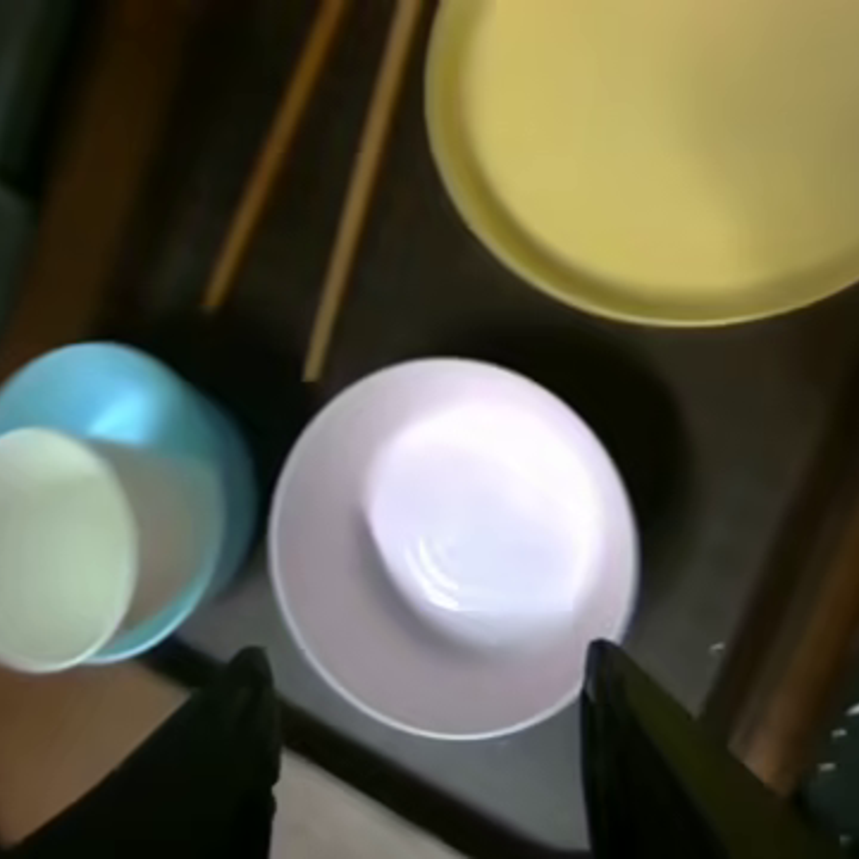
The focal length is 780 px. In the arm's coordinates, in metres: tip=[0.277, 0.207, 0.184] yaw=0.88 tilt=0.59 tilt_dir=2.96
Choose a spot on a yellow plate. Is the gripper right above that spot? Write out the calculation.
Yellow plate: pixel (702, 151)
Spot straight below the gripper: (578, 571)
Error right in the picture ≈ 0.043 m
Error up in the picture ≈ 0.146 m
Picture right, in the arm's axes = (cos(yaw), sin(yaw)) = (cos(0.88), sin(0.88)) = (0.637, 0.771)
Picture up, in the arm's axes = (-sin(yaw), cos(yaw)) = (-0.771, 0.637)
Move = error right · picture right + error up · picture up = 0.043 · (0.637, 0.771) + 0.146 · (-0.771, 0.637) = (-0.085, 0.126) m
New position = tip + move = (0.277, 0.207) + (-0.085, 0.126) = (0.192, 0.333) m
Distance to move = √((-0.085)² + 0.126²) = 0.152 m
Lined up (within 0.02 m)? 0.152 ≥ 0.02, so no
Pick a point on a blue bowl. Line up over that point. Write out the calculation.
Blue bowl: pixel (94, 392)
Spot straight below the gripper: (578, 571)
Error right in the picture ≈ -0.191 m
Error up in the picture ≈ 0.066 m
Picture right, in the arm's axes = (cos(yaw), sin(yaw)) = (cos(0.88), sin(0.88)) = (0.637, 0.771)
Picture up, in the arm's axes = (-sin(yaw), cos(yaw)) = (-0.771, 0.637)
Move = error right · picture right + error up · picture up = -0.191 · (0.637, 0.771) + 0.066 · (-0.771, 0.637) = (-0.173, -0.105) m
New position = tip + move = (0.277, 0.207) + (-0.173, -0.105) = (0.104, 0.102) m
Distance to move = √((-0.173)² + (-0.105)²) = 0.202 m
Already lined up (within 0.02 m)? 0.202 ≥ 0.02, so no
